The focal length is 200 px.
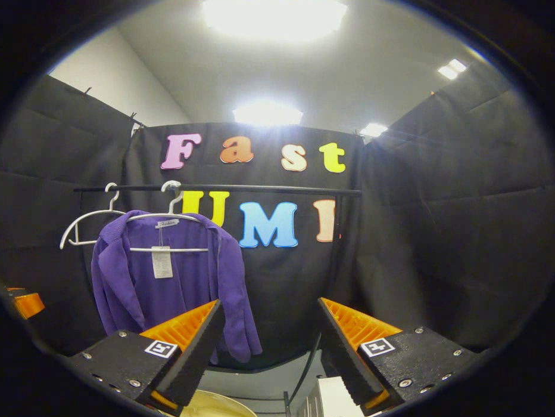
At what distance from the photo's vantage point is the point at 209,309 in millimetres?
128

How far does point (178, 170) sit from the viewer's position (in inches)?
47.36

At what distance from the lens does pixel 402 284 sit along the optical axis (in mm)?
727

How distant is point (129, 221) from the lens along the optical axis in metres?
0.350

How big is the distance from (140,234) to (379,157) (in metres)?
1.394

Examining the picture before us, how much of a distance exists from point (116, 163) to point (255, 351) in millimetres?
1580

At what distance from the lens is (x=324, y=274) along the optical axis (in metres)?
1.128

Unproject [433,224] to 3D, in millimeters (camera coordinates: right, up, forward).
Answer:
(706, -73, 642)

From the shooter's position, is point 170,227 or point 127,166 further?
point 127,166

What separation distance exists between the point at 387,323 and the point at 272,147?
142.5 centimetres

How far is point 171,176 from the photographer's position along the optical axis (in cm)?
118.7

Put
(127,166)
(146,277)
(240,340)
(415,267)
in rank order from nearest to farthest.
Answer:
(146,277)
(240,340)
(415,267)
(127,166)

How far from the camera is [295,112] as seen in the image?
2.941m

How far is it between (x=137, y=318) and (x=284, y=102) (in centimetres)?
341.5

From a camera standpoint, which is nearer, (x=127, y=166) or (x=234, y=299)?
(x=234, y=299)

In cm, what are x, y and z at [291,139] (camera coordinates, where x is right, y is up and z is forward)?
(10.7, 58.0, 133.7)

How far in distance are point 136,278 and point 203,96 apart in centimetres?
325.8

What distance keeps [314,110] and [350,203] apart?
8.367 feet

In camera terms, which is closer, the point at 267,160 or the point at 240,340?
the point at 240,340

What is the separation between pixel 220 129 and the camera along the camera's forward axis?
130.7 centimetres

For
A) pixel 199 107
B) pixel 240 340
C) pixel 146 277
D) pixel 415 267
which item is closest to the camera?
pixel 146 277

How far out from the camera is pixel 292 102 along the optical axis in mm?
2726

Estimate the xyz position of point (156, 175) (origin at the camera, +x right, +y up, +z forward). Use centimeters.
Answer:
(-86.8, 27.8, 116.2)
